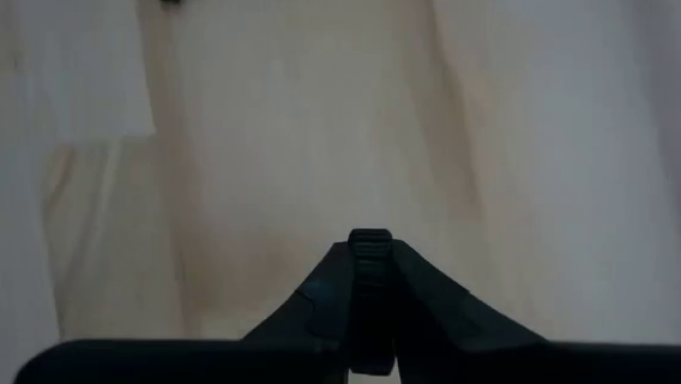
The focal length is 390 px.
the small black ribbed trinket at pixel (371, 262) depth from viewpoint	9.9 centimetres
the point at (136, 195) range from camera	15.6 centimetres
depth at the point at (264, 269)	16.4 centimetres
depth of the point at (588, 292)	19.6 centimetres
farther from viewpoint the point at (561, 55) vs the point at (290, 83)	the point at (561, 55)
